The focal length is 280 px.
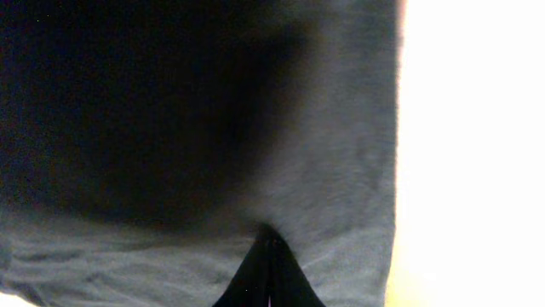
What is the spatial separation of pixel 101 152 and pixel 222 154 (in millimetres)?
36

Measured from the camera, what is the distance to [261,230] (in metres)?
0.097

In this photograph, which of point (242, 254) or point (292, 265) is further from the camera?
point (242, 254)

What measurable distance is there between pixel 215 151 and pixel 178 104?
0.017 m

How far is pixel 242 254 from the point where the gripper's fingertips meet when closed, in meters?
0.013

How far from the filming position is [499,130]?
0.065 m

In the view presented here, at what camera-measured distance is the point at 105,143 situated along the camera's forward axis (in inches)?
3.12

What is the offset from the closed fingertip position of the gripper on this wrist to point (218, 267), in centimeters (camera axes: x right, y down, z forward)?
(-2.0, 0.9, 1.1)

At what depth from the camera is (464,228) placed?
8.8 cm

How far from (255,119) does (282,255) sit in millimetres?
38

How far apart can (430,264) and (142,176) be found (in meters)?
0.106

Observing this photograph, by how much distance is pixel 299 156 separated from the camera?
0.269 feet

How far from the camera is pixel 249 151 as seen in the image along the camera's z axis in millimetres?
80

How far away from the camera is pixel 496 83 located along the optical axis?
0.190ft

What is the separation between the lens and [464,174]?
0.243 ft

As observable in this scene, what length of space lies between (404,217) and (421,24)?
58 mm

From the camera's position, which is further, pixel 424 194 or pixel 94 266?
pixel 94 266

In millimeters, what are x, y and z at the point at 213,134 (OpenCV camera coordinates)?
(-16, -5, 77)

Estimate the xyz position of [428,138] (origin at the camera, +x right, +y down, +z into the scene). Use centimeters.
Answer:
(4.0, -0.4, 6.9)

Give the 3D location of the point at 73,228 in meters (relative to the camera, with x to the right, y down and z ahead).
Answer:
(-0.071, 0.028, 0.100)

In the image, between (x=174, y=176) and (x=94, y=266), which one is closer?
(x=174, y=176)

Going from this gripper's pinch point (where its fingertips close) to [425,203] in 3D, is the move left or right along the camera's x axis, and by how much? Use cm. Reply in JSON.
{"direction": "right", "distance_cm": 4.7}

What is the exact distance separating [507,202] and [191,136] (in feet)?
0.306

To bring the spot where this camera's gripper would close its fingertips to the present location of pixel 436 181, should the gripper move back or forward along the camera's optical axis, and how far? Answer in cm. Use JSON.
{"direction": "back", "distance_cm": 1.8}

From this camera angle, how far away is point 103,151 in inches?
3.19
